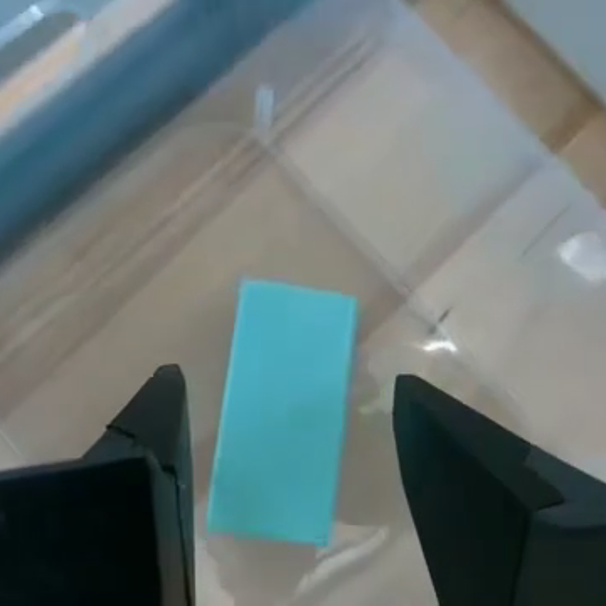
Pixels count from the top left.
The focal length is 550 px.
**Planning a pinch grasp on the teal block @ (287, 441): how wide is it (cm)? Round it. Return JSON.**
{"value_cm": 3}

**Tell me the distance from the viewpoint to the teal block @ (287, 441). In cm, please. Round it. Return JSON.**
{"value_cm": 13}

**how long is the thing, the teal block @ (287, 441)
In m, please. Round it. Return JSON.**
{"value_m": 0.06}

